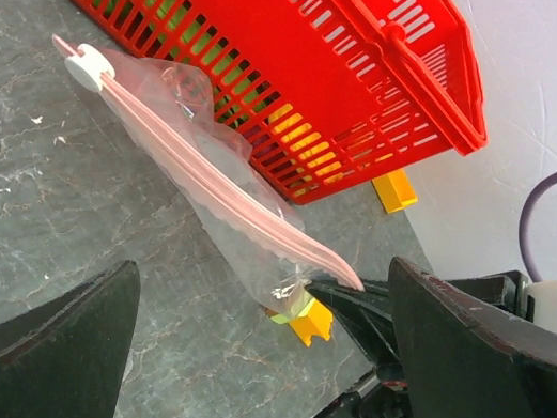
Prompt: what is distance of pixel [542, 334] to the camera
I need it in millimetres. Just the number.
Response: 90

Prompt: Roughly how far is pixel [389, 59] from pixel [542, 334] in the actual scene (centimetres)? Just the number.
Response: 35.5

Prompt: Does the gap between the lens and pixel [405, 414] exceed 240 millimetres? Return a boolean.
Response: true

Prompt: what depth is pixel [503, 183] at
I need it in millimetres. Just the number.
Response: 766

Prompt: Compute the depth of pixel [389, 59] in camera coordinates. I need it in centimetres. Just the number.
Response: 40.7

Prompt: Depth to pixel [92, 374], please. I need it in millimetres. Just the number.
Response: 109

